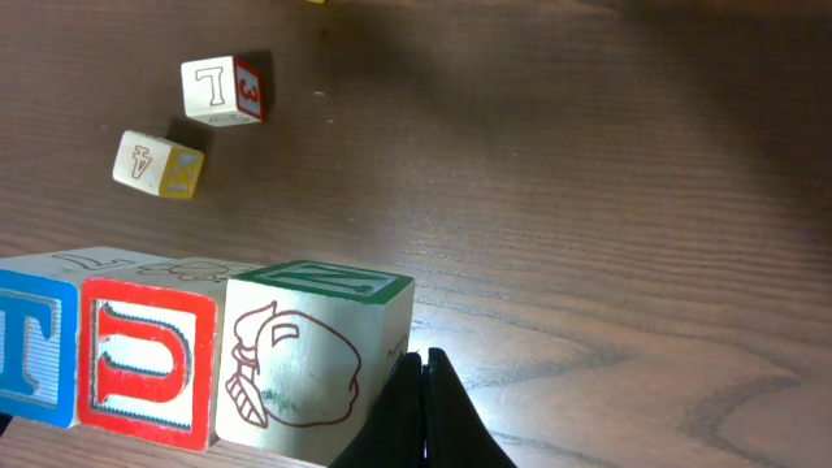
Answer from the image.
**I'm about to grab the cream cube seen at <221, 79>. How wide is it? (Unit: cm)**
4.1 cm

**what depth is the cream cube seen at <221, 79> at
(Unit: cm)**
21.9 cm

